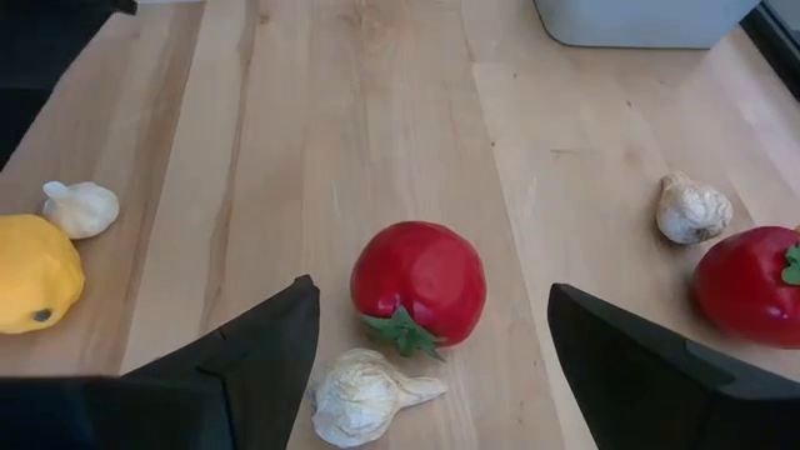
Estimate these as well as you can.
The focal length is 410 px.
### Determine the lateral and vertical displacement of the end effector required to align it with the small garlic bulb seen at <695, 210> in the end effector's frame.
Right 7.0in, down 1.0in.

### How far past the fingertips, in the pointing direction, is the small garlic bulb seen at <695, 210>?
5.9in.

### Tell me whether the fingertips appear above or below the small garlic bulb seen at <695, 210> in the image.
Below.

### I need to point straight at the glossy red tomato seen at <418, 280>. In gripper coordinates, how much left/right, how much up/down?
Left 0.1in, down 1.3in.

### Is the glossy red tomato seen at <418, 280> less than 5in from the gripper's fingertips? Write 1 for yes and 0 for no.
1

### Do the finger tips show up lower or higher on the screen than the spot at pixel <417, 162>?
Lower.

